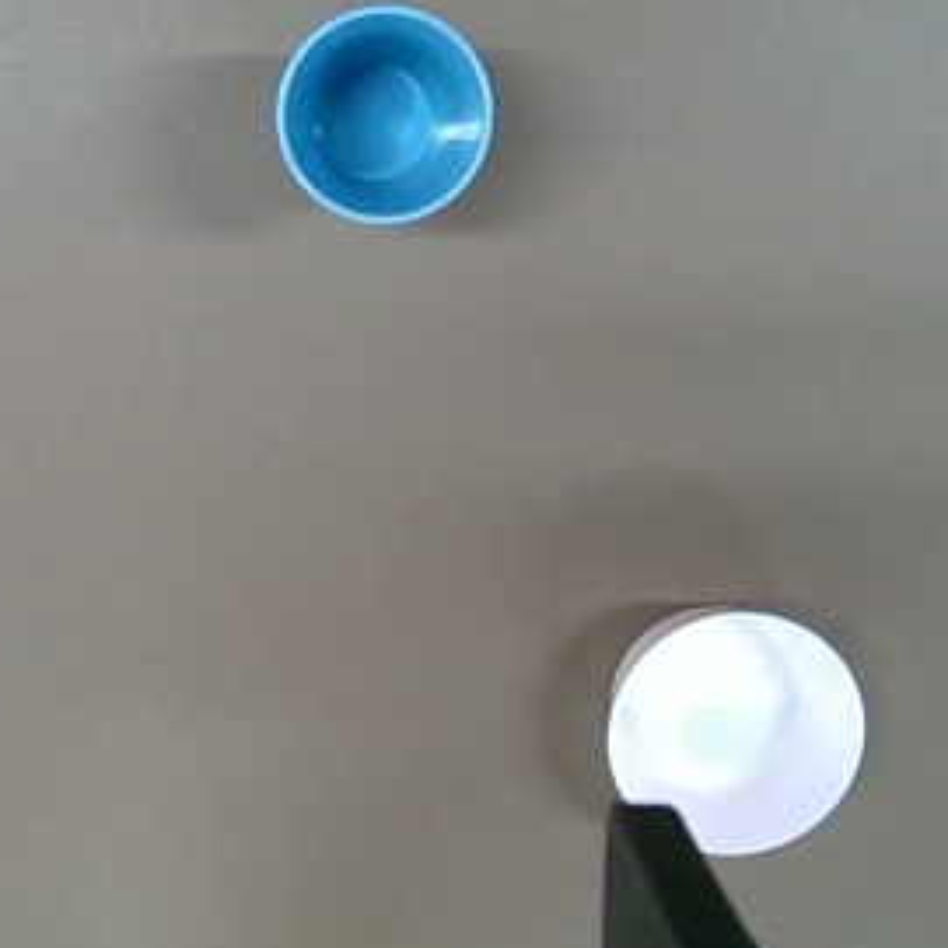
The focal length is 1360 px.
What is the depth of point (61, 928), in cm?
68.9
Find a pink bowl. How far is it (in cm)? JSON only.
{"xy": [739, 729], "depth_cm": 67.0}
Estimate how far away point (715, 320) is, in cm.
63.9
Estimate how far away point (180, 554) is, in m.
0.66
